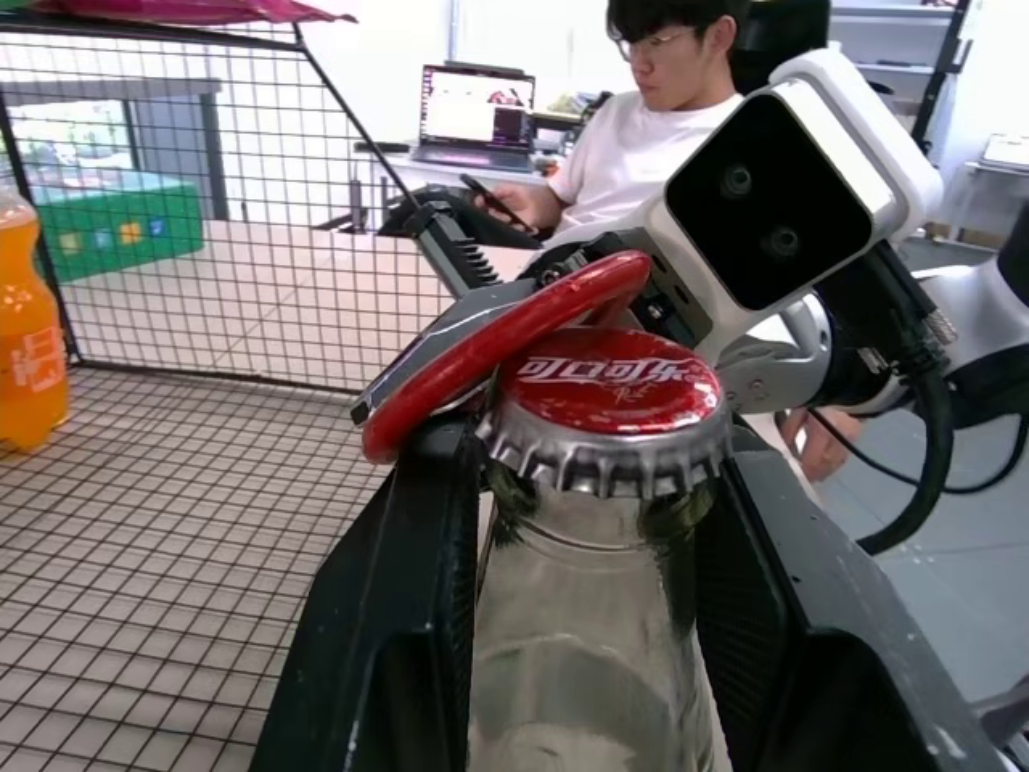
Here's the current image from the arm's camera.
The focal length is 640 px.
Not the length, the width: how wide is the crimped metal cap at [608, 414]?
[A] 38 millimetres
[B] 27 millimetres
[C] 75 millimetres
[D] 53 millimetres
[B] 27 millimetres

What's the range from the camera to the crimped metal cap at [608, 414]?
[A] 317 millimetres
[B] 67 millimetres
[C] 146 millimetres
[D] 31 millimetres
[B] 67 millimetres

